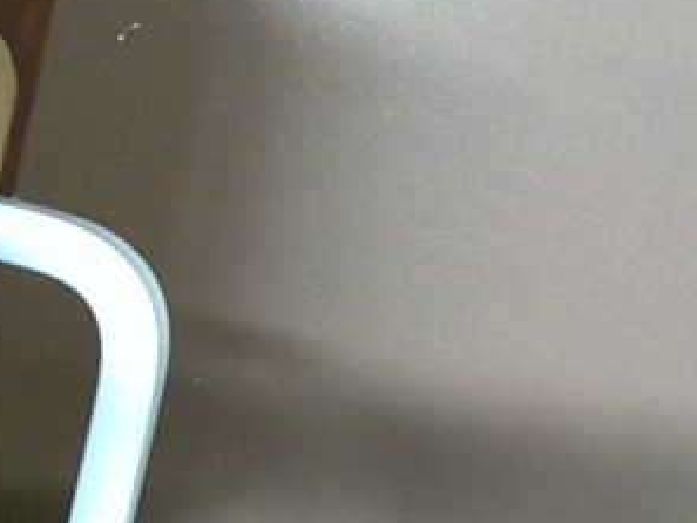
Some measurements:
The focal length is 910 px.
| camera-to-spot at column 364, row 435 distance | 258 millimetres. |
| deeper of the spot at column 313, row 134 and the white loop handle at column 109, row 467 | The spot at column 313, row 134. |
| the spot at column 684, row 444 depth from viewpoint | 255 millimetres. |
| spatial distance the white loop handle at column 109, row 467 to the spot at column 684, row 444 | 188 millimetres. |
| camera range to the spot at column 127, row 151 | 255 millimetres. |
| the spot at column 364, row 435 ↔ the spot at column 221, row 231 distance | 70 millimetres. |
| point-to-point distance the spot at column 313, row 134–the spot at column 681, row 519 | 153 millimetres. |
